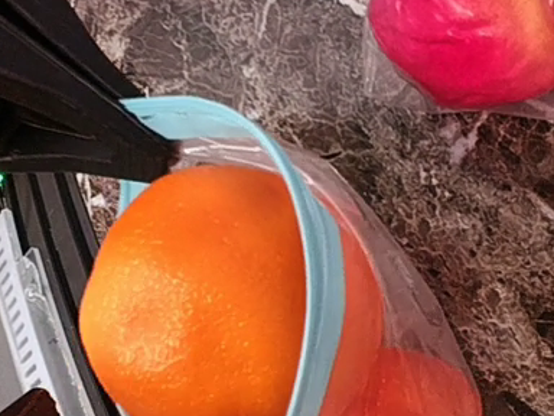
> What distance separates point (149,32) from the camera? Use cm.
29.7 centimeters
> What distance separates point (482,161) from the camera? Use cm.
18.5 centimeters
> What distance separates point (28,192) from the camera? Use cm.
34.0 centimeters
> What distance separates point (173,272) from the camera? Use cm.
9.4 centimeters
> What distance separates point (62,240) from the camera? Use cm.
30.8 centimeters
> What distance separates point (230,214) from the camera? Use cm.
10.0 centimeters
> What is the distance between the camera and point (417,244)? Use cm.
19.4 centimeters
